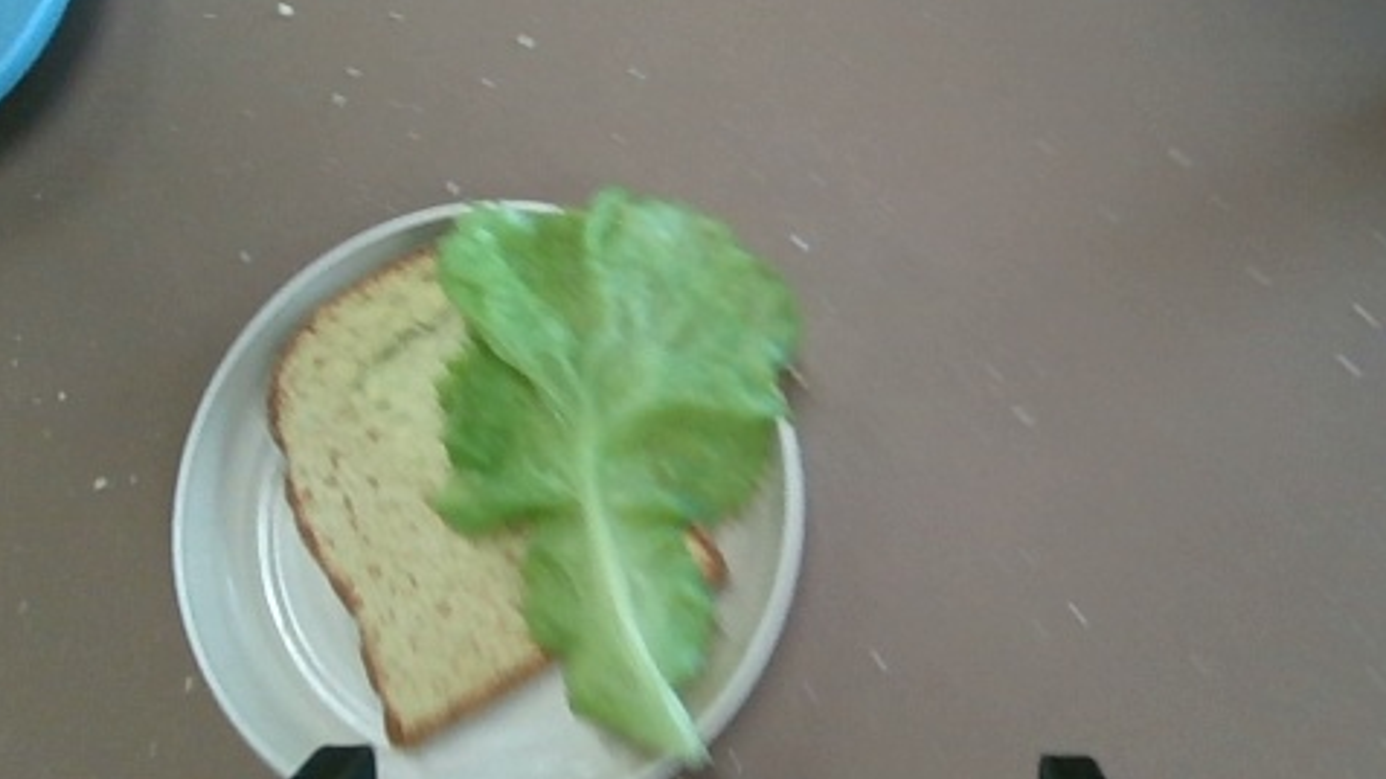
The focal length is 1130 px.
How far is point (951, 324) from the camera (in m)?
0.386
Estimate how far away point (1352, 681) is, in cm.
35.5
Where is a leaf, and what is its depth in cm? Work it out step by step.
Pixel: (614, 399)
Edges: (540, 640), (644, 201)
Size in pixels = sqrt((644 - 540)^2 + (640 - 201)^2) = 451 px
Physical size: about 14.1 cm
Depth = focal length * physical size / size in pixels = 1130 * 14.1 / 451 = 35.3 cm
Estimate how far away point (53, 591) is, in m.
0.376
